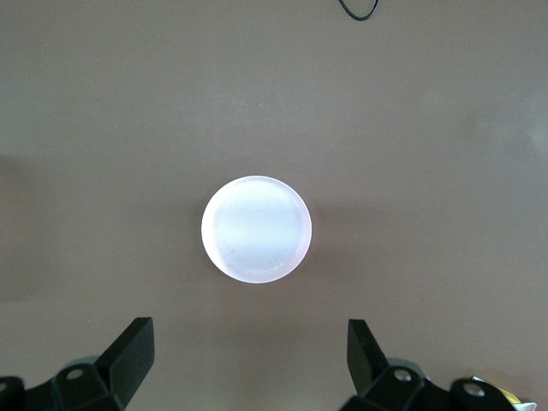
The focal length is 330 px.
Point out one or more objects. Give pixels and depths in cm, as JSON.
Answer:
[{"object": "empty pink plate", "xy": [256, 229], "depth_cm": 56.8}]

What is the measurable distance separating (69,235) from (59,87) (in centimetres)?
24.5

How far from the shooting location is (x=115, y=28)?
20.43 inches

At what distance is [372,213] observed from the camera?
0.572 m

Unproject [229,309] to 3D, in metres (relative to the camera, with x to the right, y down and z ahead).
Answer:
(-0.084, 0.184, 0.592)

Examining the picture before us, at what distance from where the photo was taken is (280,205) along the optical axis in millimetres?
561

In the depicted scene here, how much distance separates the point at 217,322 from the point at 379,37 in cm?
55.7

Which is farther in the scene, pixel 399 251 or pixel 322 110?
pixel 399 251

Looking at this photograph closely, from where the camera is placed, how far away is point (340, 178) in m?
0.562

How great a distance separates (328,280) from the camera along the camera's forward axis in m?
0.588

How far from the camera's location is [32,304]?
1.910ft

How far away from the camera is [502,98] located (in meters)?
0.548

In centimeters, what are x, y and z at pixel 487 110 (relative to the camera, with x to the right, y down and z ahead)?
(35.5, -16.3, 55.0)

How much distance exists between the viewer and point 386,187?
566mm

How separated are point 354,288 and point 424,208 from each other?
186 mm

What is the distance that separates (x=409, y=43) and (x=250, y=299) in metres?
0.507

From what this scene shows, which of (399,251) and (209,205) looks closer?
(209,205)
